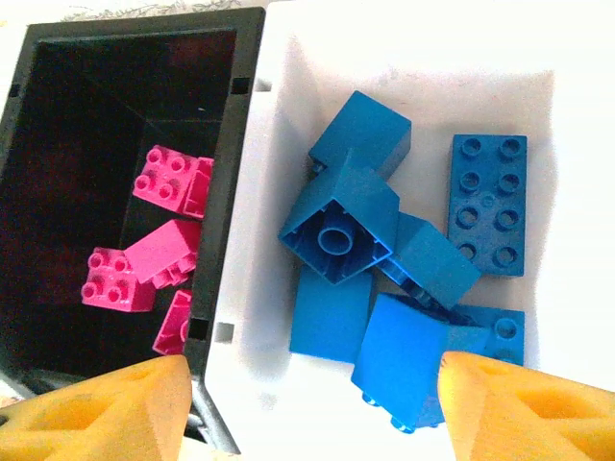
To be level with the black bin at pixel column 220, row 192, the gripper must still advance 0.06m.
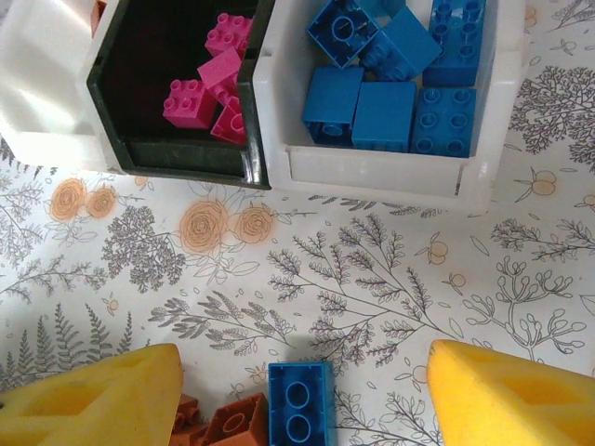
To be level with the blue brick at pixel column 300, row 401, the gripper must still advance 0.06m.
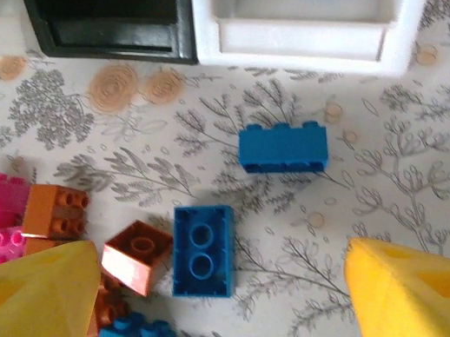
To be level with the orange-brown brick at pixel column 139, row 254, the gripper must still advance 0.07m.
